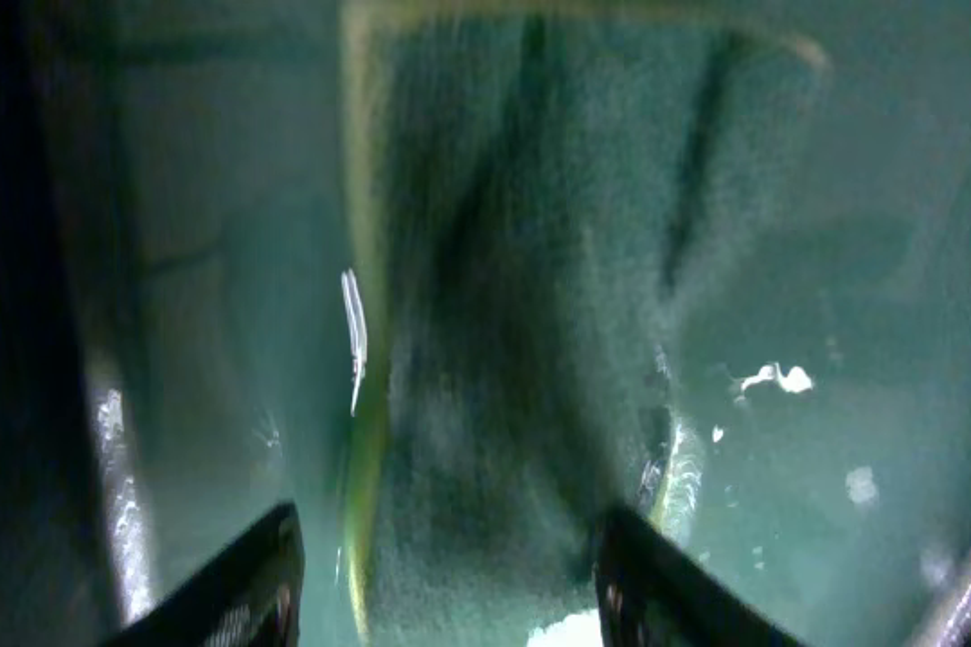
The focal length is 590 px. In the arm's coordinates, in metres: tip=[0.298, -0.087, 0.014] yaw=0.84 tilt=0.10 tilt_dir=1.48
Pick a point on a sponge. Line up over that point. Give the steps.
Sponge: pixel (525, 324)
Going straight down, the gripper lands at: (442, 496)
Error right in the image ≈ 0.014 m
Error up in the image ≈ 0.032 m
Image right, in the arm's axes = (cos(yaw), sin(yaw)) = (cos(0.84), sin(0.84)) = (0.667, 0.745)
Image up, in the arm's axes = (-sin(yaw), cos(yaw)) = (-0.745, 0.667)
Move = error right * image right + error up * image up = 0.014 * (0.667, 0.745) + 0.032 * (-0.745, 0.667) = (-0.015, 0.032) m
New position = tip + move = (0.298, -0.087) + (-0.015, 0.032) = (0.283, -0.055) m
Distance to move = sqrt((-0.015)^2 + 0.032^2) = 0.035 m
Lined up already (within 0.02 m)? 0.035 >= 0.02, so no
